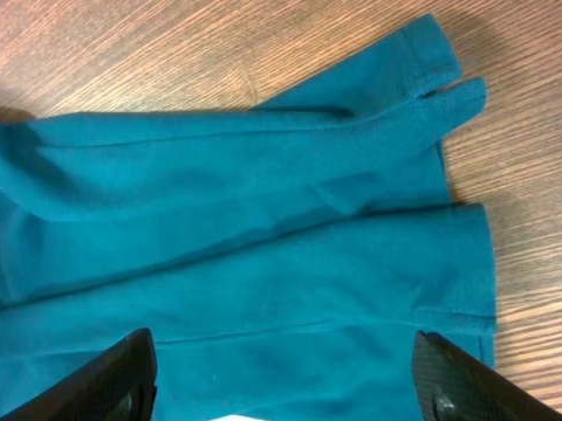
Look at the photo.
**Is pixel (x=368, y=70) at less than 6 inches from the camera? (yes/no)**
no

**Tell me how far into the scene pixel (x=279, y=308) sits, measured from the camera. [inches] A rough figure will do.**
I'd say 11 inches.

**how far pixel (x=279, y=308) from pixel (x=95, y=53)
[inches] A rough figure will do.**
About 10 inches.

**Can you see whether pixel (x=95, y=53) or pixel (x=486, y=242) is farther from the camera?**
I'd go with pixel (x=95, y=53).

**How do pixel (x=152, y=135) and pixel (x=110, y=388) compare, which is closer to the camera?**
Pixel (x=110, y=388), I think.

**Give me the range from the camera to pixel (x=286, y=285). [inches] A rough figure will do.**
Depth: 10 inches.

